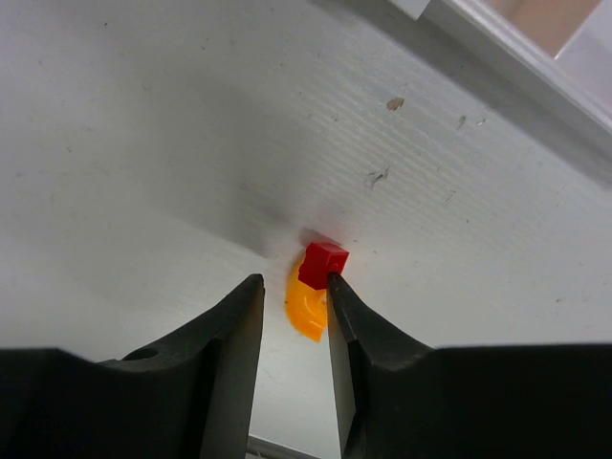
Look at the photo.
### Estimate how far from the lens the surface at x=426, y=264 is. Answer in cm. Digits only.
16.4

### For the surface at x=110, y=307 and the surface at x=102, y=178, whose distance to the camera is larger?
surface at x=110, y=307

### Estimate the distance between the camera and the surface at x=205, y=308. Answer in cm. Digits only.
17.8

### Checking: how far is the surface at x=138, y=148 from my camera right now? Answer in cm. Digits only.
13.6

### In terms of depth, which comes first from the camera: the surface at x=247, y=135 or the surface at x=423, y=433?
surface at x=423, y=433

